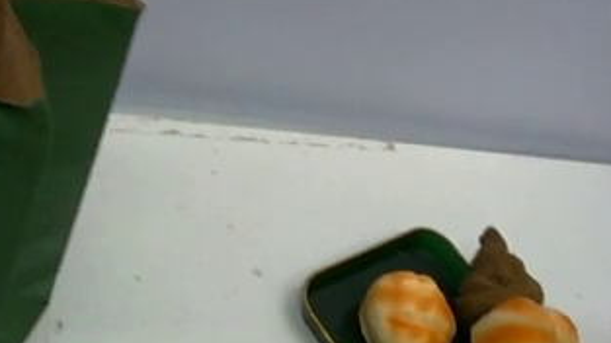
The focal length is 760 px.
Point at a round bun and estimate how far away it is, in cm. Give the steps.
Pixel: (408, 324)
Endpoints: (368, 340), (445, 302)
Size in pixels = √((445 - 368)² + (340 - 302)²) = 86 px
Actual size ≈ 6.8 cm
Distance = focal length · actual size / size in pixels = 760 · 6.8 / 86 = 60.1 cm
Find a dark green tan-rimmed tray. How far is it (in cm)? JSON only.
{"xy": [334, 295], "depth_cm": 62.2}
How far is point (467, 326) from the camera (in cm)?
63.4
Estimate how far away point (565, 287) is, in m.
0.75
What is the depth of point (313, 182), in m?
0.70
